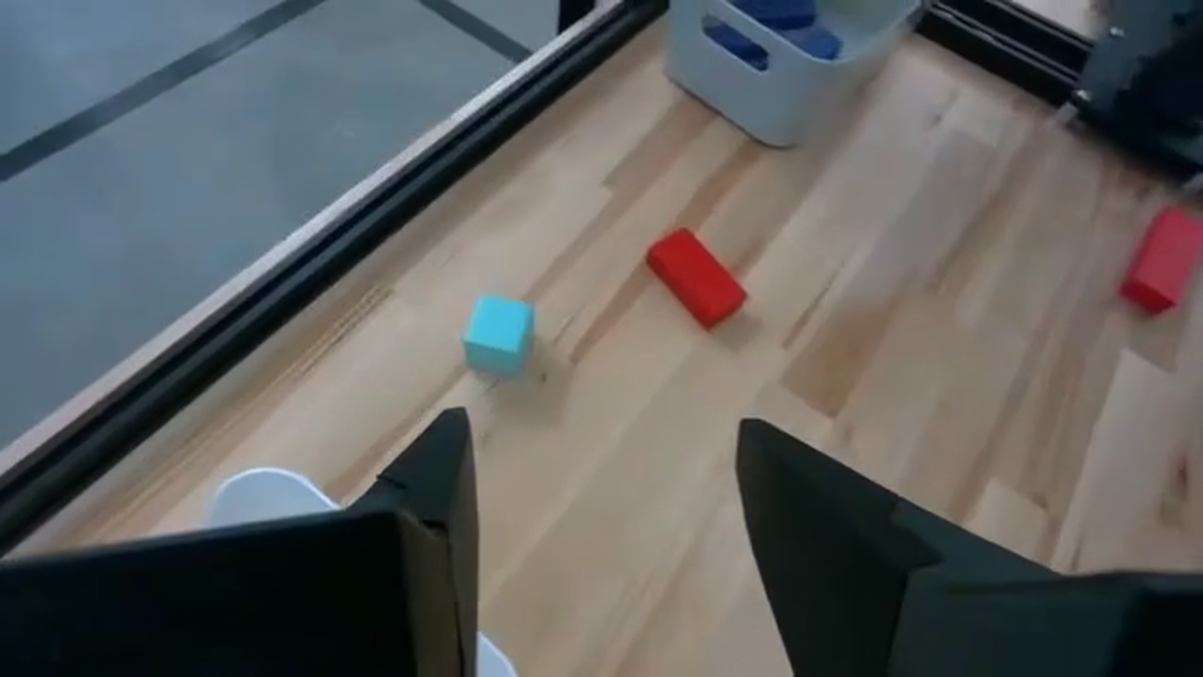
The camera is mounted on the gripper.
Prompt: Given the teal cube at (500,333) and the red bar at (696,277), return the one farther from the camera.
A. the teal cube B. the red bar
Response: B. the red bar

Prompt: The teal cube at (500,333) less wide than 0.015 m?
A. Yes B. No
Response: B. No

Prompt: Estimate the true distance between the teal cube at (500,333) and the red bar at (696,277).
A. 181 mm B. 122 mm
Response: B. 122 mm

